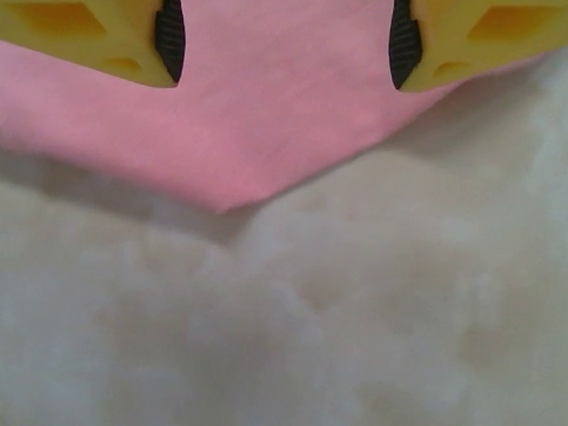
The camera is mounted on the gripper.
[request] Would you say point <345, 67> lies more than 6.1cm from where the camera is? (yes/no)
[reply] yes
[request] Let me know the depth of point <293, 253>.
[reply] 14.0cm
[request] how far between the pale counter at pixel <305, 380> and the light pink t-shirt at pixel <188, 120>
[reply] 8.8cm
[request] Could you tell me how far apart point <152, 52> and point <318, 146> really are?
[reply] 7.3cm
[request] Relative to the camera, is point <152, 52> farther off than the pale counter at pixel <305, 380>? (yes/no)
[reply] no
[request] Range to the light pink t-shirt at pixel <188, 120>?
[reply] 14.9cm
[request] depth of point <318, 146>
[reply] 14.2cm
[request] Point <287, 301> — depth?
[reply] 13.9cm
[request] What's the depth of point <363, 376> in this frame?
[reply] 13.3cm
